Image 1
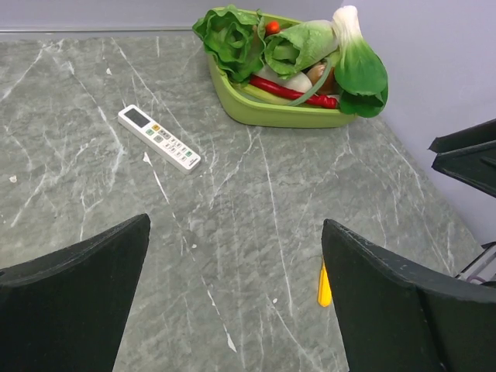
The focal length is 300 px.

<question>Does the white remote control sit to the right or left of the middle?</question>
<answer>left</answer>
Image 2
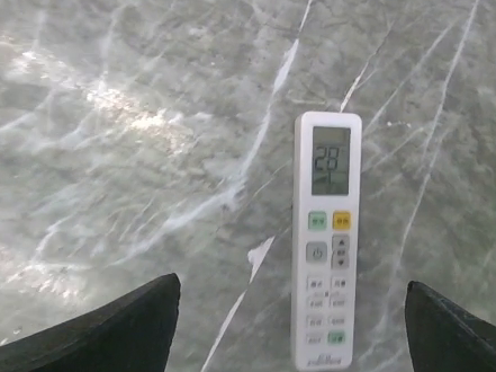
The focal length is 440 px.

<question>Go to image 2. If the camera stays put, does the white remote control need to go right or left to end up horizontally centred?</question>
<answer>left</answer>
